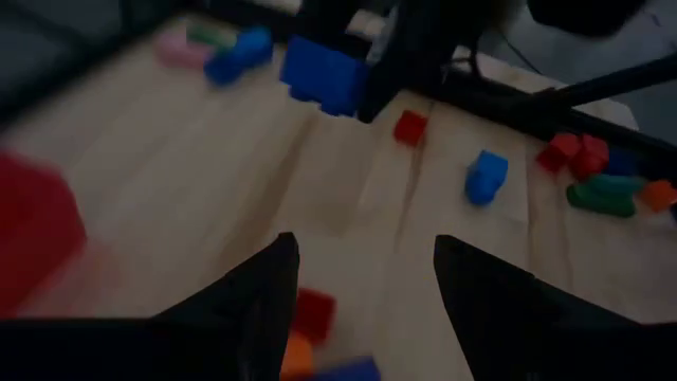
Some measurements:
Should I tell a person facing the camera to turn to their right from the small red block near [563, 148] to find the blue block near [323, 75]?
=> yes
If a divider were set up midway between the small red block near [563, 148] and the blue block near [323, 75], which compartment would the small red block near [563, 148] end up in, from the camera's view: left or right?
=> right
